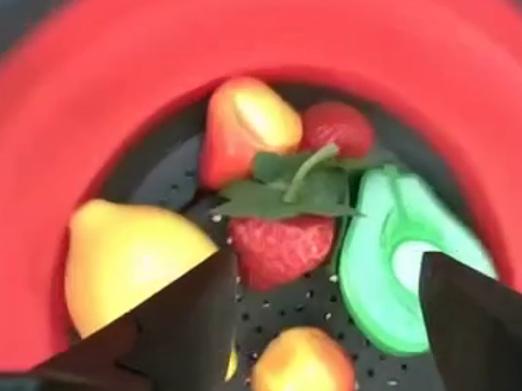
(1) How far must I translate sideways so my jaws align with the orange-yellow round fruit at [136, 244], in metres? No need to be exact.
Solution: 0.05 left
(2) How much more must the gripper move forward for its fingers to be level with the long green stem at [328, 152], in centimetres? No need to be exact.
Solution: 5
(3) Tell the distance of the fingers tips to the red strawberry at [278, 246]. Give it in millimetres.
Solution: 42
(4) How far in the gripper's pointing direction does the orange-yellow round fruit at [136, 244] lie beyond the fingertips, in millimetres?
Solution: 26
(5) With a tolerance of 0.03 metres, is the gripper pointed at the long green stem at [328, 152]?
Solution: Yep
